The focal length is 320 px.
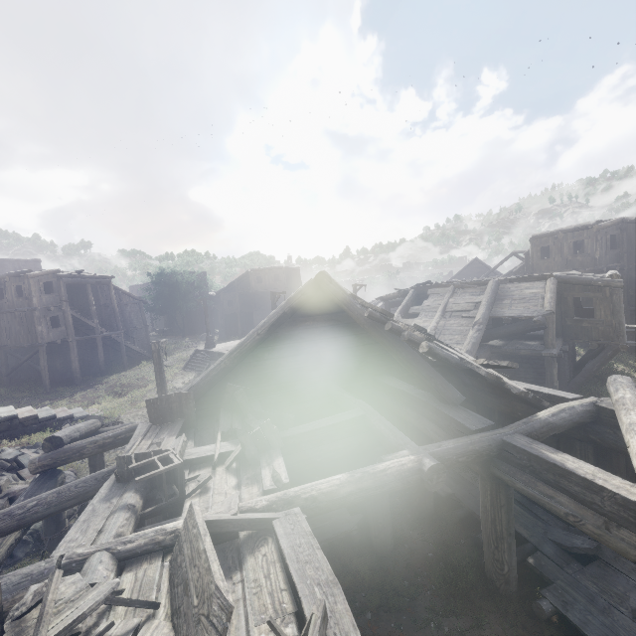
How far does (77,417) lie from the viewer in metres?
17.9

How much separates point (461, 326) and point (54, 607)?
15.4m

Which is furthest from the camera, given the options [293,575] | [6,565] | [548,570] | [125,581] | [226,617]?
[6,565]

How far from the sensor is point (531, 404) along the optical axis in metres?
6.94

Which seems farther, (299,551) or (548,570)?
(548,570)

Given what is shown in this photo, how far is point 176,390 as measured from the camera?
22.5m

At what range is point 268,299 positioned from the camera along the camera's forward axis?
4422cm

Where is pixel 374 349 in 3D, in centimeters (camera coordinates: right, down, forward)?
(171, 95, 967)

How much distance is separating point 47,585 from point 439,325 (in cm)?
1569

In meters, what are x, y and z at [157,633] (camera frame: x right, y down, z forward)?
(-1.37, 2.70, 2.72)

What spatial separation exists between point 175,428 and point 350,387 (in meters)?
4.92

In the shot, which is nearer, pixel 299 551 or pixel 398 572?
pixel 299 551

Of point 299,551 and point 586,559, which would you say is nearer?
point 299,551

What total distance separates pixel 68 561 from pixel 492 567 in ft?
22.7

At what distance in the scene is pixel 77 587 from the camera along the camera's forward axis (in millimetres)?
2807

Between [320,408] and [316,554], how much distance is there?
19.0ft

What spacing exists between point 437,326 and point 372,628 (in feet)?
40.4

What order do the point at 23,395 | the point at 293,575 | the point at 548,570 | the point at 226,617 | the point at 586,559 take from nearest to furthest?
the point at 226,617
the point at 293,575
the point at 548,570
the point at 586,559
the point at 23,395

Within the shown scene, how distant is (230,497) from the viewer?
4.73m

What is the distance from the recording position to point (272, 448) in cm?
579

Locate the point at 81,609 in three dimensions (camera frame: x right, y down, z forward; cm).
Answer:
(-187, 231, 252)

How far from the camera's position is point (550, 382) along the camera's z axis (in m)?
13.8

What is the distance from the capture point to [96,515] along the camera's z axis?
4.32 m
